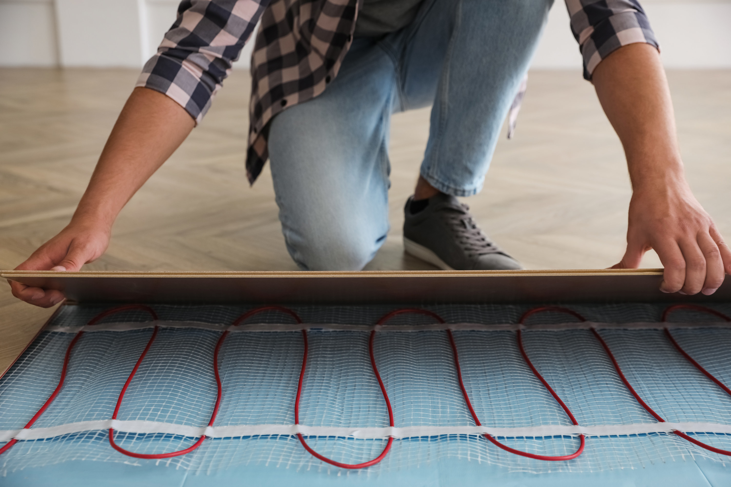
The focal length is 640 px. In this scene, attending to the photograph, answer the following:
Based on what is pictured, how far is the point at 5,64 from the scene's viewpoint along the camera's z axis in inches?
172

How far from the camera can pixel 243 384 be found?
67cm

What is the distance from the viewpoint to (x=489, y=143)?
106 centimetres

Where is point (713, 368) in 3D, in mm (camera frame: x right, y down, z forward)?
(386, 139, 708)

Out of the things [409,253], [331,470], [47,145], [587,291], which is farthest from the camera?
[47,145]

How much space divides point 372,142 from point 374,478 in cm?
65

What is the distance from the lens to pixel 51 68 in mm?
4305

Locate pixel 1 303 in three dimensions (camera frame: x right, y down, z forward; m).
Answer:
(-0.52, 0.09, 0.92)

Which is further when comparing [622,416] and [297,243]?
[297,243]

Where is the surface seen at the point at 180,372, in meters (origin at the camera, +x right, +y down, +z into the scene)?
(-0.20, 0.14, 0.69)

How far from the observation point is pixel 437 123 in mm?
1071

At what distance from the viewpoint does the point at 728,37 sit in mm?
4566

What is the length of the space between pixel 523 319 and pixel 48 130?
79.7 inches

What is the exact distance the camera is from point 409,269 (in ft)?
3.61

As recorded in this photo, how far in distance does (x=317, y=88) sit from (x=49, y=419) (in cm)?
64

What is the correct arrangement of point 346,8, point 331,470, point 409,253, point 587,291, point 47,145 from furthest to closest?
point 47,145 → point 409,253 → point 346,8 → point 587,291 → point 331,470

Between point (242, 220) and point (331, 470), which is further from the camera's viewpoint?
point (242, 220)

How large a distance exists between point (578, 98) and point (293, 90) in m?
2.49

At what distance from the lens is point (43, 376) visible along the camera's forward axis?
0.69 metres

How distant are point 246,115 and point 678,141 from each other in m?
1.66

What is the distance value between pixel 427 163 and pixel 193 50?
446mm

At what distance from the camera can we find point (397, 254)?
1.17m

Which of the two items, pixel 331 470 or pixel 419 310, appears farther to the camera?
pixel 419 310
